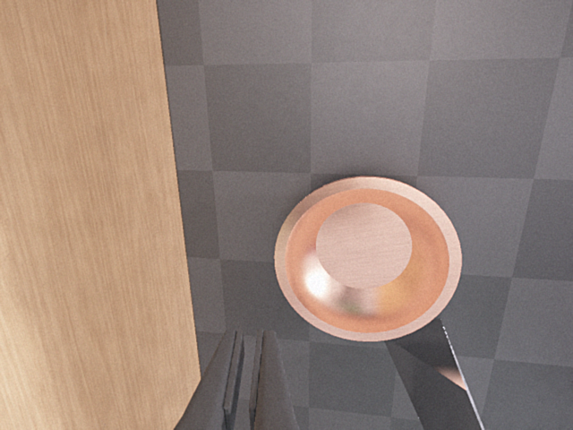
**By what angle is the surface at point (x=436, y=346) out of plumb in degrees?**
0

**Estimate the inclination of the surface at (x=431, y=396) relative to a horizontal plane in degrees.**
56

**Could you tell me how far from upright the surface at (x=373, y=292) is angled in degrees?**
52

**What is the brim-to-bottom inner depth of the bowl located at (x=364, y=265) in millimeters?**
20

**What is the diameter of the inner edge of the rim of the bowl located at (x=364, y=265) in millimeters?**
73

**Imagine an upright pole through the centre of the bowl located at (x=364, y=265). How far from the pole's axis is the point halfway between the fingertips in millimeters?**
40

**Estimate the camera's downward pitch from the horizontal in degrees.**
68

